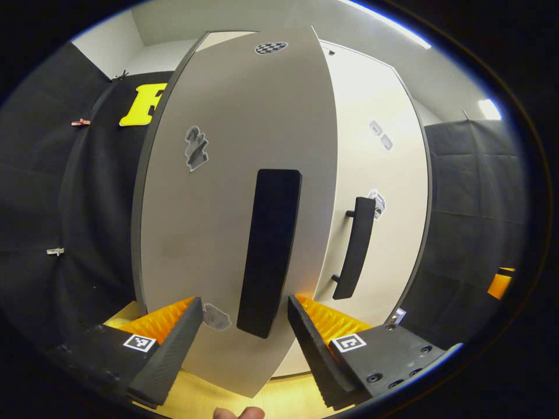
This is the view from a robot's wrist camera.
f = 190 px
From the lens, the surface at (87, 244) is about 19.5 inches away.
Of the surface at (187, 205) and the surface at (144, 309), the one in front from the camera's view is the surface at (187, 205).
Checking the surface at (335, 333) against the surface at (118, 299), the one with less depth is the surface at (335, 333).
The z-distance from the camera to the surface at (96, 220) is 20.7 inches.
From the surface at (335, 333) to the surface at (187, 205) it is 7.2 inches.
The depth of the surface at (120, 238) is 23.1 inches.
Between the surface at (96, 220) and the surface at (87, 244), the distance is 5.9 inches.
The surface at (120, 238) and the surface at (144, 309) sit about 23.0 inches from each other.
